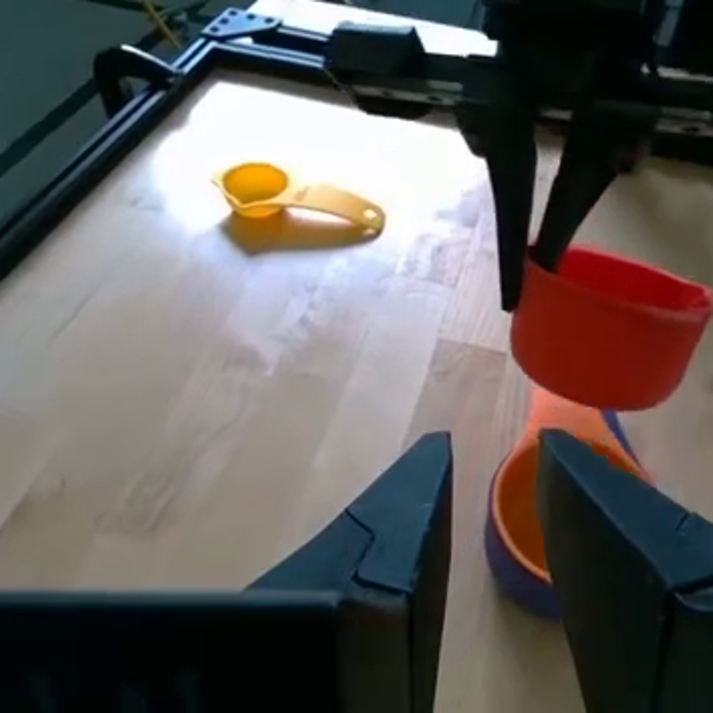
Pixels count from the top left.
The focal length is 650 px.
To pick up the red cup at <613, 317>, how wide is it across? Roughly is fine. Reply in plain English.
The red cup at <613, 317> measures 7cm across.
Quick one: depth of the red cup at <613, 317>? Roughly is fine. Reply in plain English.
From the lens, the red cup at <613, 317> is about 23cm away.
